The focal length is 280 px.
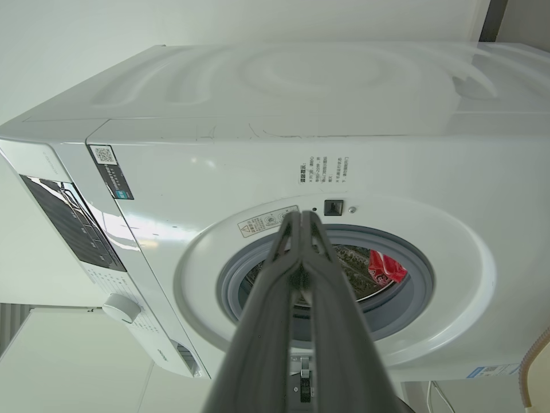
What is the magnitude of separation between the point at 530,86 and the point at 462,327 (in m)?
0.400

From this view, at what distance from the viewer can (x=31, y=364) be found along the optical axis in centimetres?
133.6

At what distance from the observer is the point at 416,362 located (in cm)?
55.4

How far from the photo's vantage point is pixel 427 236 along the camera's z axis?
0.354 metres

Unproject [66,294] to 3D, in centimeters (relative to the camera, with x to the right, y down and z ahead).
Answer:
(-103.0, 43.5, 144.3)

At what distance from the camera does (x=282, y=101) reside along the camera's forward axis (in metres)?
0.338

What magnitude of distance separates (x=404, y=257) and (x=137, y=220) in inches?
13.61

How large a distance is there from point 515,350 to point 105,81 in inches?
34.86

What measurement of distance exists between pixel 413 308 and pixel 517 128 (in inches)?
12.95

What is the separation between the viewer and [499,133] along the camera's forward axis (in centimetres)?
24.5

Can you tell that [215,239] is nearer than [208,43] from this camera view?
Yes

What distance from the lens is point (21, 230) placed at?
1.161 metres

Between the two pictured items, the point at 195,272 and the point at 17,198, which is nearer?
the point at 195,272

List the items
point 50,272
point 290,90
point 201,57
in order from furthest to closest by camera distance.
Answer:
point 50,272, point 201,57, point 290,90

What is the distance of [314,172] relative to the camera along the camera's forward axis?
0.920 feet

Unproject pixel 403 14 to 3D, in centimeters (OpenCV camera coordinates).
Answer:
(32.6, -48.9, 67.4)

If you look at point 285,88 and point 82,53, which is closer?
point 285,88

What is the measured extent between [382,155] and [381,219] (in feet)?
0.350

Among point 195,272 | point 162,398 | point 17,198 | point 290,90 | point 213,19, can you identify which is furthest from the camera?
point 162,398

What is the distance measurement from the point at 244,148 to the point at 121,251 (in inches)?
9.41

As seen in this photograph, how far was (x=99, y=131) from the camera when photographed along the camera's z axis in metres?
0.295

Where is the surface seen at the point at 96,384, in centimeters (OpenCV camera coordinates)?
(-77.9, 77.8, 125.9)

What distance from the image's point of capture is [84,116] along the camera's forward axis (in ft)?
1.055
